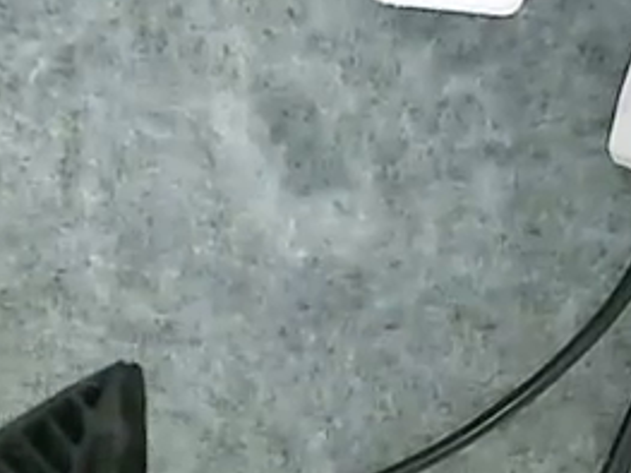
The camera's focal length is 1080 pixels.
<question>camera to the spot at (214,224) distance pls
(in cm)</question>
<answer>23 centimetres</answer>
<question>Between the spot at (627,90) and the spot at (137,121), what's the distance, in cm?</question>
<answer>10 centimetres</answer>
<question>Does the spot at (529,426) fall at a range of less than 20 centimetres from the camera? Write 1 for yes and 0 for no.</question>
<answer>0</answer>
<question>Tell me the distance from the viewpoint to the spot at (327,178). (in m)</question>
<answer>0.23 metres</answer>
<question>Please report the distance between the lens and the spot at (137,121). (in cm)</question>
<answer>22 centimetres</answer>
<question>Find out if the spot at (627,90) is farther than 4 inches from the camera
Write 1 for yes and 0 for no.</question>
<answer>1</answer>
